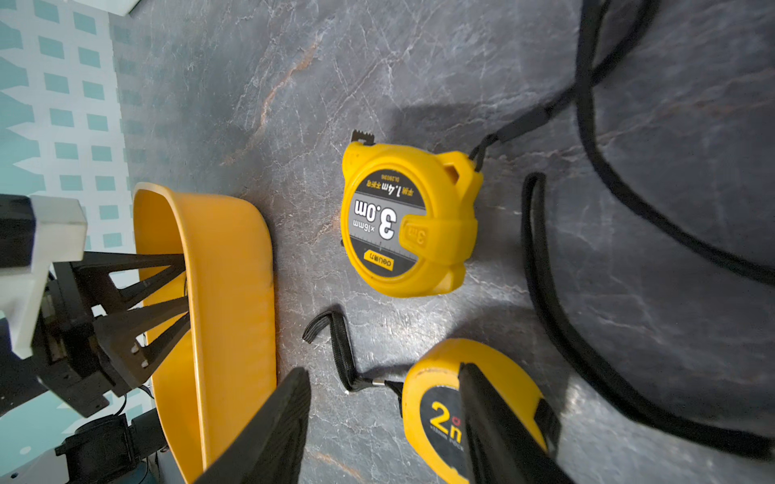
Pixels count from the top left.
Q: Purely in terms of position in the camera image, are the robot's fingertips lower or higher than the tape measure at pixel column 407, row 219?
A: lower
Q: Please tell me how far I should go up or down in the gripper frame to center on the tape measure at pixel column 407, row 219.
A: 1.9 inches up
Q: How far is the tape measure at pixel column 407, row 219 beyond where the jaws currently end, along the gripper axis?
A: 1.2 inches
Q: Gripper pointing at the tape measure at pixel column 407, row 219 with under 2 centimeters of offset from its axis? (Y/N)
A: N
